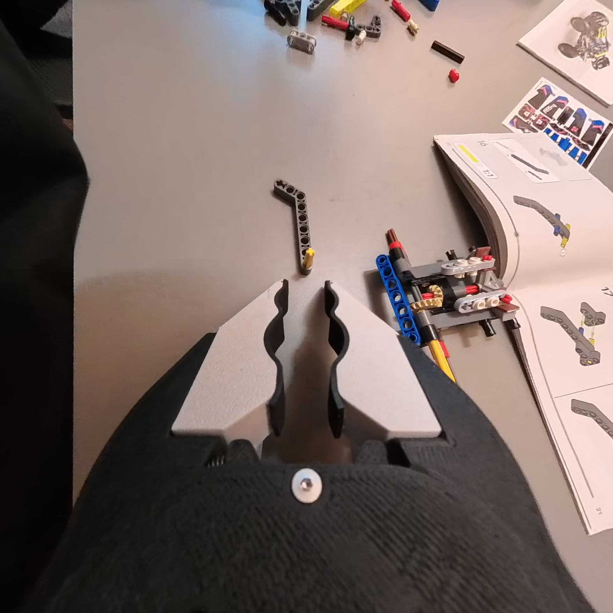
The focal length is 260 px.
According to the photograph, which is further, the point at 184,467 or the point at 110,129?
the point at 110,129

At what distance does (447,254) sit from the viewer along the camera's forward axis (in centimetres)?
16.4

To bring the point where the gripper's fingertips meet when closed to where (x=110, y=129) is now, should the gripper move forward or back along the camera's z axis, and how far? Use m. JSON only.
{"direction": "forward", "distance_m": 0.019}

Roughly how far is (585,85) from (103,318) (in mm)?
438

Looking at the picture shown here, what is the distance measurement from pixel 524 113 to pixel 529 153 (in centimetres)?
5.7

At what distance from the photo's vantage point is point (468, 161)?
185mm

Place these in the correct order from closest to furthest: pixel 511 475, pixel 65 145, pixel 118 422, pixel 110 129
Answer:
pixel 511 475 → pixel 118 422 → pixel 65 145 → pixel 110 129

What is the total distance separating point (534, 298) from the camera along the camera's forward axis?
166 millimetres

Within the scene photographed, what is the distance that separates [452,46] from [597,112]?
0.144m

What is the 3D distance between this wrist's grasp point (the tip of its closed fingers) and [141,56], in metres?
0.214

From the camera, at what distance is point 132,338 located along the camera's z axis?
137mm

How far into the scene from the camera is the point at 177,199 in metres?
0.163

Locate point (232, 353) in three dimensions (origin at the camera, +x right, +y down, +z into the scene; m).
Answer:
(-0.024, 0.015, 0.085)

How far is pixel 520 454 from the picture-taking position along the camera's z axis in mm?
143

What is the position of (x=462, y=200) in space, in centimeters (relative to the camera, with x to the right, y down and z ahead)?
(11.5, -7.8, 18.9)

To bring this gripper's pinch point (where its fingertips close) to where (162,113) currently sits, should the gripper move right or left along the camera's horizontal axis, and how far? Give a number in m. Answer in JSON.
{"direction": "left", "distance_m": 0.101}

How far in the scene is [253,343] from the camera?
0.089 m

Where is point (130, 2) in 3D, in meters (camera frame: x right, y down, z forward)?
(-0.140, -0.242, 0.205)

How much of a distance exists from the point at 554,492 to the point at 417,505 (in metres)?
0.160

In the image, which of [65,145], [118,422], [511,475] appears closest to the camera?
[511,475]

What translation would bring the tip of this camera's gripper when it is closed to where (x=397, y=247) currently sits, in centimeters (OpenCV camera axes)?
(5.5, -2.2, 0.4)

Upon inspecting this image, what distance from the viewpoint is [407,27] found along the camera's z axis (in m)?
0.237

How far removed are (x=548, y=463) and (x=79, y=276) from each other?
0.922 ft

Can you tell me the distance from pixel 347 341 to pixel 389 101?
221 mm

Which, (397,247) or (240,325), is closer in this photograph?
(240,325)

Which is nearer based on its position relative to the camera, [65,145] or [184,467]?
[184,467]

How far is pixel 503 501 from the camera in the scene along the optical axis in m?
0.051
